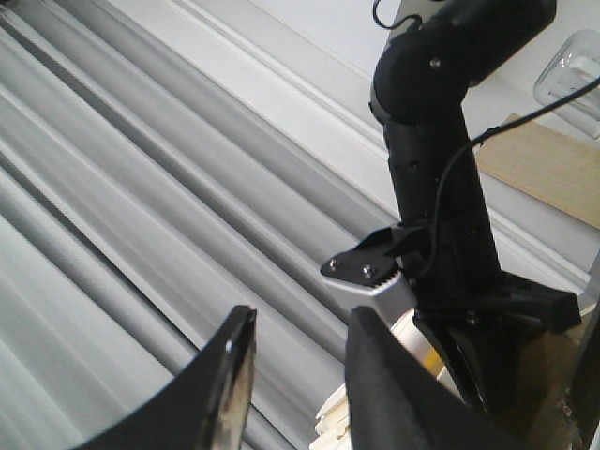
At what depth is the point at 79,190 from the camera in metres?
1.059

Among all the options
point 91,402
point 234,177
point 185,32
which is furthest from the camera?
point 185,32

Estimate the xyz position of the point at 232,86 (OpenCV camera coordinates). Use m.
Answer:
(-0.194, -0.342, 1.326)

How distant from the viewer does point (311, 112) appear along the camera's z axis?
1.293 meters

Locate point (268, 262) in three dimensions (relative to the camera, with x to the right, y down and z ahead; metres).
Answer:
(-0.069, 0.123, 1.002)

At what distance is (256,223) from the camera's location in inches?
42.05

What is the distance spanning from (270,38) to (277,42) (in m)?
0.026

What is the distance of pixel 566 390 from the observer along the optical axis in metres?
0.280

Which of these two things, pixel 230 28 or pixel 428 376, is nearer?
pixel 428 376

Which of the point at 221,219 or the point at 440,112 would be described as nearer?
the point at 440,112

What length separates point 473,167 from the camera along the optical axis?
297mm

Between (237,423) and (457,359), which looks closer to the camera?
(237,423)

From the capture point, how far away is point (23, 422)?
0.774m

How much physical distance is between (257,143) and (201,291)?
457 millimetres

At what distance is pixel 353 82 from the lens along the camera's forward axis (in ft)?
4.530

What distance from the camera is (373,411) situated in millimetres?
83

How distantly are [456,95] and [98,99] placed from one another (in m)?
1.174

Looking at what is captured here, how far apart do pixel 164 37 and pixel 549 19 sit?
131.2 cm

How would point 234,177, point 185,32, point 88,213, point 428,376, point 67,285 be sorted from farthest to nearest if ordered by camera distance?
point 185,32, point 234,177, point 88,213, point 67,285, point 428,376

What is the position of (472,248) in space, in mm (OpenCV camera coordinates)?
(108, 27, 290)

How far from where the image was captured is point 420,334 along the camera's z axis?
39.8 centimetres

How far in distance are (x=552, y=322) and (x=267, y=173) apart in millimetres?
949

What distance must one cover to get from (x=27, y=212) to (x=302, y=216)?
606 mm
